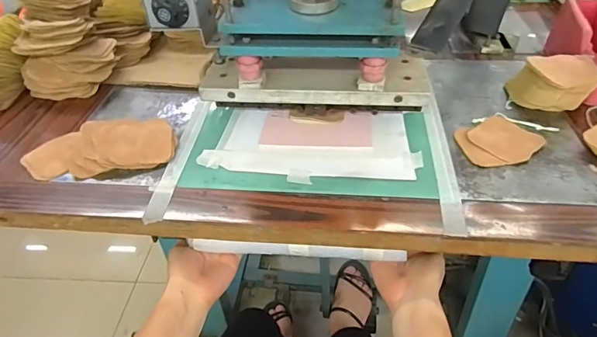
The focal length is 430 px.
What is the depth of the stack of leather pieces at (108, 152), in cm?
58.6
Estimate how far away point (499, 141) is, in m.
0.569
